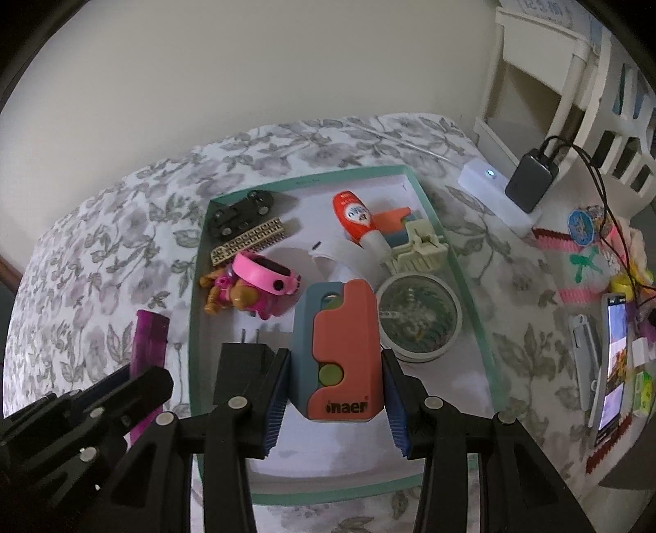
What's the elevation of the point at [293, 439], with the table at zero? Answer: It's 0 millimetres up.
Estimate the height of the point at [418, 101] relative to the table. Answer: It's 22 millimetres up.
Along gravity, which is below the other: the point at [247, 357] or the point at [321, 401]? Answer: The point at [247, 357] is lower.
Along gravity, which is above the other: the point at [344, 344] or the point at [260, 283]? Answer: The point at [344, 344] is higher.
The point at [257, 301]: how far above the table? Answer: It's 35 millimetres up.
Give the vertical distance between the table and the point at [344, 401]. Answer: Its height is 94 millimetres.
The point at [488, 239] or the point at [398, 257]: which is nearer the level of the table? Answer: The point at [488, 239] is lower.
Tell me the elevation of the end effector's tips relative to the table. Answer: The tips are 66 millimetres up.
